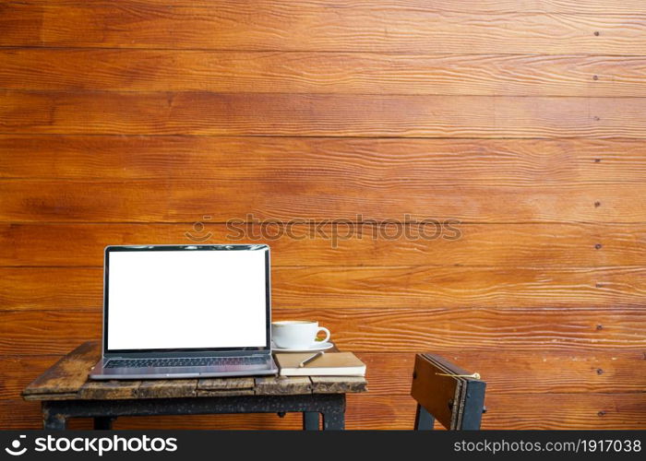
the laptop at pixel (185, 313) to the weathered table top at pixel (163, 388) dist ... 0.26 m
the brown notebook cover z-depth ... 1.69 m
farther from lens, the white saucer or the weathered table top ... the white saucer
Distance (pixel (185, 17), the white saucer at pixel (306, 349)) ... 0.88 m
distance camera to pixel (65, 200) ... 2.26 m
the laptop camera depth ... 1.85 m
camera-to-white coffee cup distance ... 1.88 m
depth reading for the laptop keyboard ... 1.78 m
